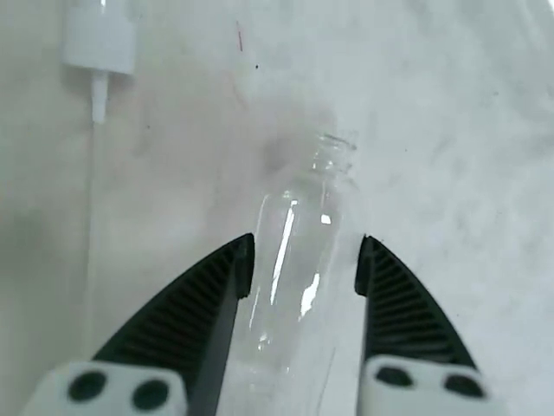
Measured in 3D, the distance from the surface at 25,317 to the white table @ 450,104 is 19.9 centimetres.
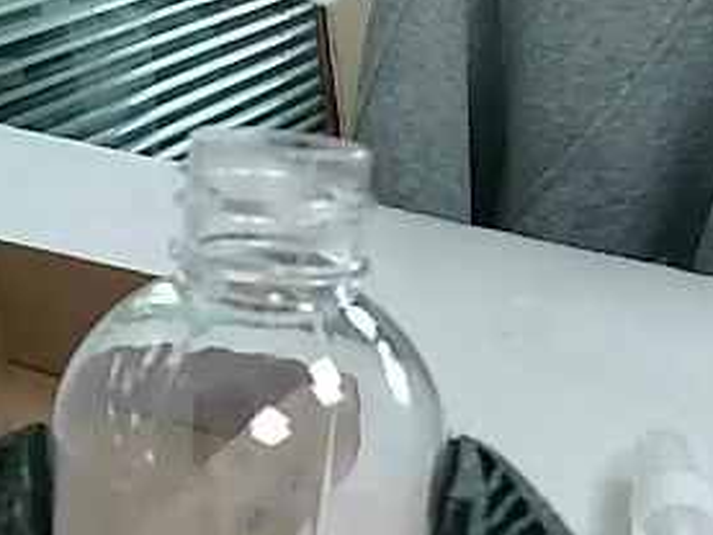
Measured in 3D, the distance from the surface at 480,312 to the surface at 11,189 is 26.0 centimetres.
